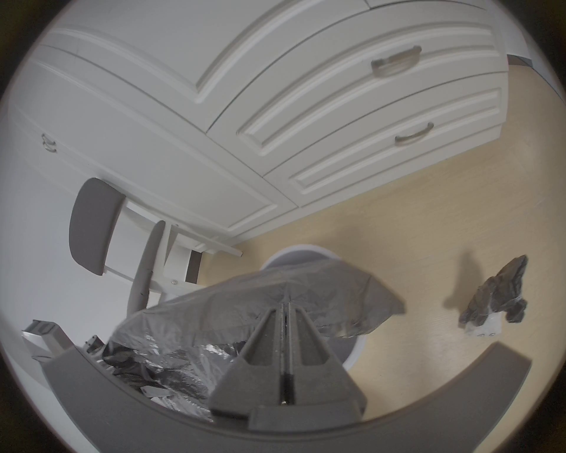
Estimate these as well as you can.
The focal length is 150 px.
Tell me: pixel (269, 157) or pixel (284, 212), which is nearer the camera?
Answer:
pixel (269, 157)
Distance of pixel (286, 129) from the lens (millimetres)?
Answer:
285
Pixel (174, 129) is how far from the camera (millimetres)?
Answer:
259
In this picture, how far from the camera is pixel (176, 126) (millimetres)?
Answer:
255
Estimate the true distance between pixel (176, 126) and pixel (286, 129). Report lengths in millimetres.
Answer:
244
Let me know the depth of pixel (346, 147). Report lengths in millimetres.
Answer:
318
